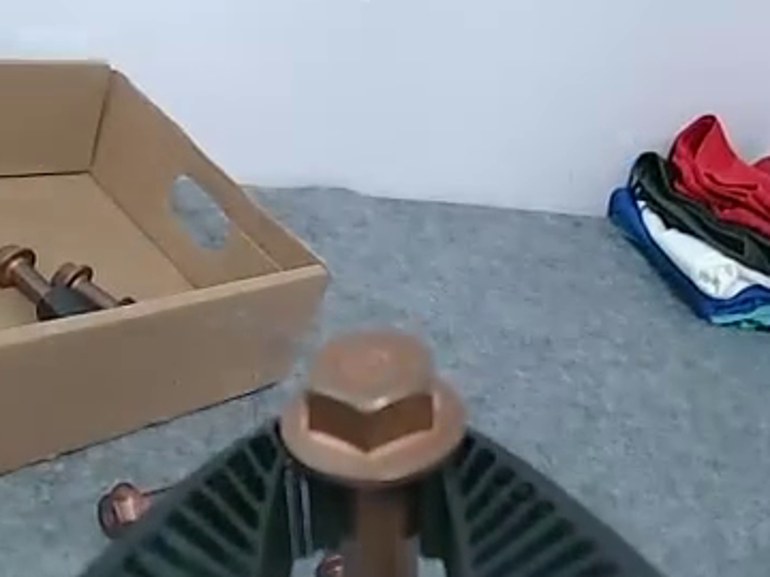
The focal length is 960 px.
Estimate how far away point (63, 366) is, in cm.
33.7
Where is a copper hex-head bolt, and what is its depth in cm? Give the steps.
Location: (13, 261)
Endpoints: (4, 246), (28, 298)
Apparent size = sqrt((28 - 4)^2 + (298 - 246)^2) = 57 px
Real size: about 2.5 cm
Distance from the camera = focal length * real size / apparent size = 960 * 2.5 / 57 = 42.1 cm
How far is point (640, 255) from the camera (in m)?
0.753
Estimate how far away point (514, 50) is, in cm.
65.3
